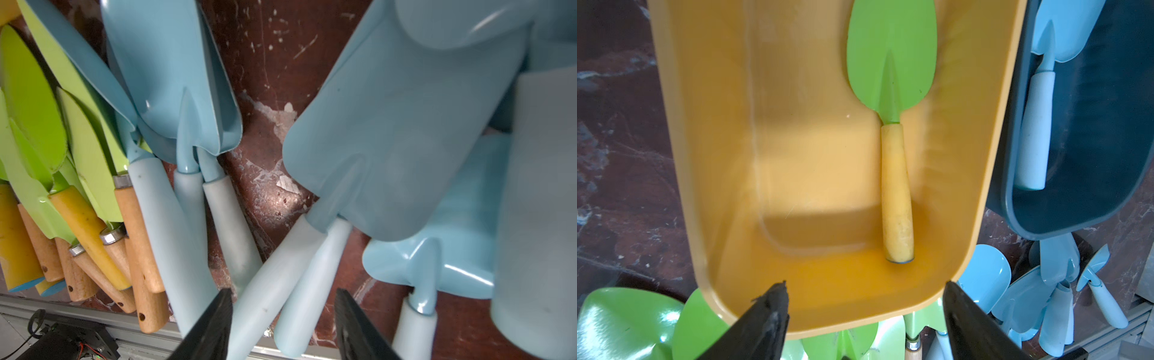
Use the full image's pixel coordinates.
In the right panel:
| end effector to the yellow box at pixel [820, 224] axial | 7 centimeters. |
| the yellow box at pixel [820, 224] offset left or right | 4 centimeters left. |
